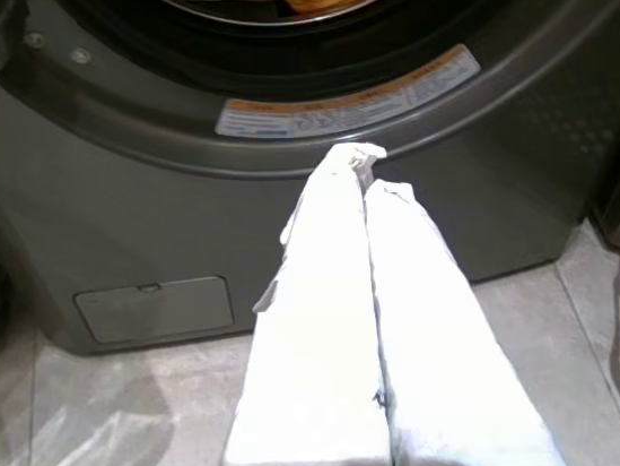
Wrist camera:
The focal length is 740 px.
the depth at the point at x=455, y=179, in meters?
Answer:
0.755 m
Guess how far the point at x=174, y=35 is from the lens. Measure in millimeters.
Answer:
616 mm
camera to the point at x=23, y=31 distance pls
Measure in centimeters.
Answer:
53.2 cm
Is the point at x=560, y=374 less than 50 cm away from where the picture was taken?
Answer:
no
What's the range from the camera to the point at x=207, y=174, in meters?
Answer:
0.657 m
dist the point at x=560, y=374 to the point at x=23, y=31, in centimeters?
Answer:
68.7 cm
